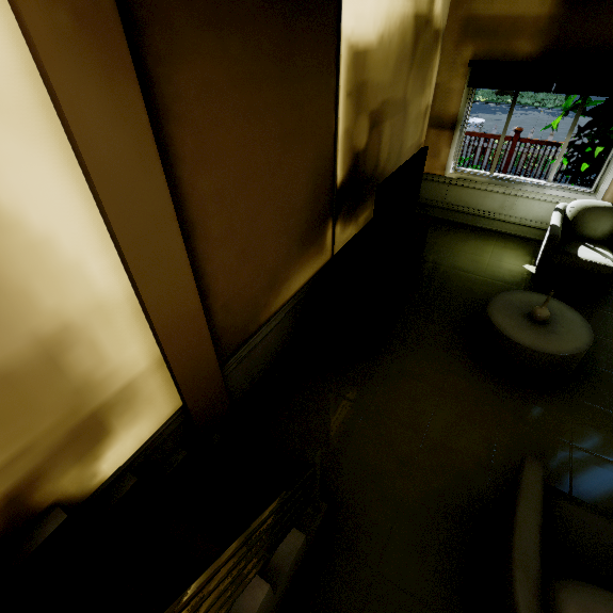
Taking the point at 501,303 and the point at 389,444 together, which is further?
the point at 501,303

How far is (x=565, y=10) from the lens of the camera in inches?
140

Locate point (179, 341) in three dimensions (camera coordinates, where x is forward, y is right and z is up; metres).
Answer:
(1.91, -0.70, -0.19)

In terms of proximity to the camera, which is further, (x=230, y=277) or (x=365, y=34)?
(x=365, y=34)

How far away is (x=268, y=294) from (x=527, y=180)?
428cm

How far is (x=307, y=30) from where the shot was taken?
2021mm

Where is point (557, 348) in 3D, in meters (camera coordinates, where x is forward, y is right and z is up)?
(2.92, 2.18, -0.36)

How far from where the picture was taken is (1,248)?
3.71ft

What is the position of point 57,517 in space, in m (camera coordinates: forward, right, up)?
(1.60, -1.13, -0.95)

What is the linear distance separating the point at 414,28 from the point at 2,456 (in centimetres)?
454

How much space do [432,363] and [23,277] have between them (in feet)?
10.2

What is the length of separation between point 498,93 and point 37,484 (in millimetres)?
21980

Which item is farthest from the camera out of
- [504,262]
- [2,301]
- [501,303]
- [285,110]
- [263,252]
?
[504,262]

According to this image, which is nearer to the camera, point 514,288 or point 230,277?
point 230,277

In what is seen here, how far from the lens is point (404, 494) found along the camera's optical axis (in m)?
2.42

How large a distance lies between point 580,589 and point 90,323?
7.48 feet

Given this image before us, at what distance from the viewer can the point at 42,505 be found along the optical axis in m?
1.59

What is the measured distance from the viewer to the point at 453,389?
3.06 metres

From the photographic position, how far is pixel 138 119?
1.31 metres

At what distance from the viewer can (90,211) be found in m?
1.32

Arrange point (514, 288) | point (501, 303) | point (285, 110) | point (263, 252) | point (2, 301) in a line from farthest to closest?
point (514, 288) → point (501, 303) → point (263, 252) → point (285, 110) → point (2, 301)

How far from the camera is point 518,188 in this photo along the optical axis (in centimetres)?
473

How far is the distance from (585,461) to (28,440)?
3.48 m
